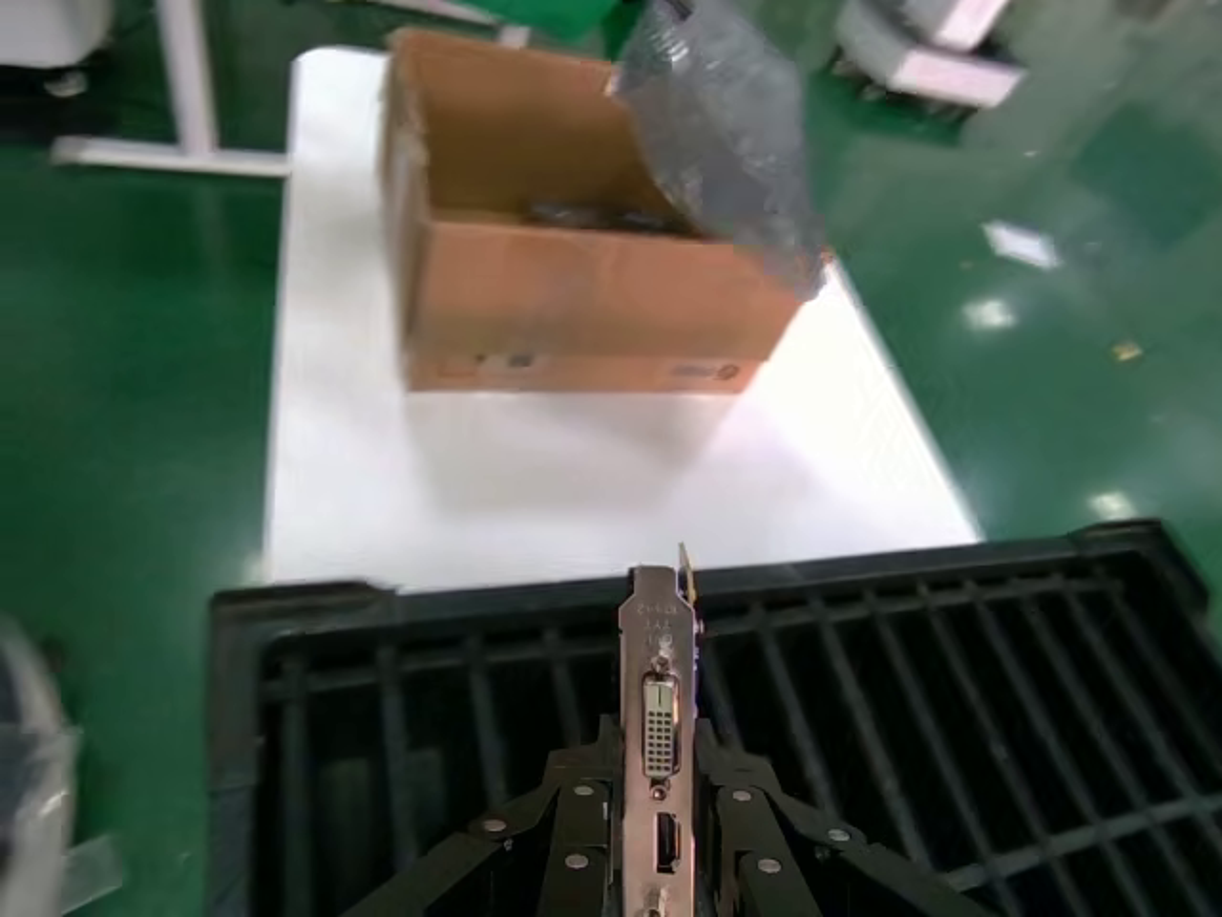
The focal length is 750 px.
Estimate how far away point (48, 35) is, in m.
1.620
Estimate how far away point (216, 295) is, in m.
1.487
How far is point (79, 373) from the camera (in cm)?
128.1
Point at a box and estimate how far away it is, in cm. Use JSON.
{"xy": [499, 134], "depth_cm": 67.9}
